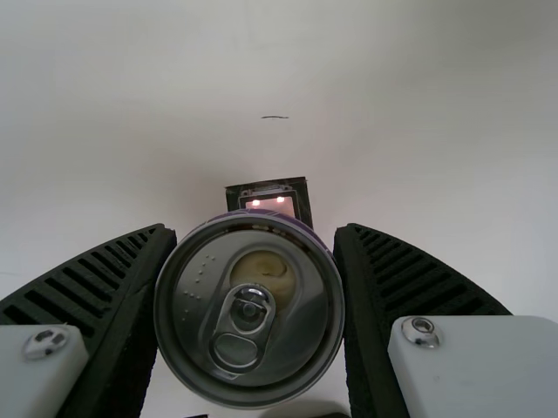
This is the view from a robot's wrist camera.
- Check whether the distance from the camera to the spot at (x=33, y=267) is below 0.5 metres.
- Yes.
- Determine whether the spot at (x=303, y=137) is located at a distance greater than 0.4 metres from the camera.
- No.
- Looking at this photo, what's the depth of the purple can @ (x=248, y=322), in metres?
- 0.098 metres.
